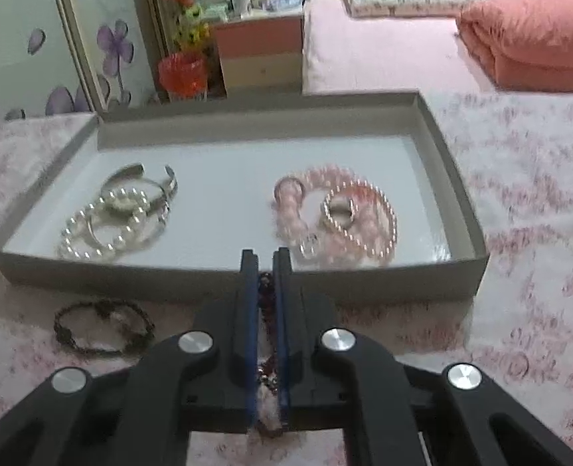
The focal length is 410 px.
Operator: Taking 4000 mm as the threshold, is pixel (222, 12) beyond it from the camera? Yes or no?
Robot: No.
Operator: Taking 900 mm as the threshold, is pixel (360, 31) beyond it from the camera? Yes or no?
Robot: Yes.
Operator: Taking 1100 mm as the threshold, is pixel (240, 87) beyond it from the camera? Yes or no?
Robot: Yes.
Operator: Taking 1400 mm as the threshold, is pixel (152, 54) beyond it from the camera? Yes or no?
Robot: Yes.
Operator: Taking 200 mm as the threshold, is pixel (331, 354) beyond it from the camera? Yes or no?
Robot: No.
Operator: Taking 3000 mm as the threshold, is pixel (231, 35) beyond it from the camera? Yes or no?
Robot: No.
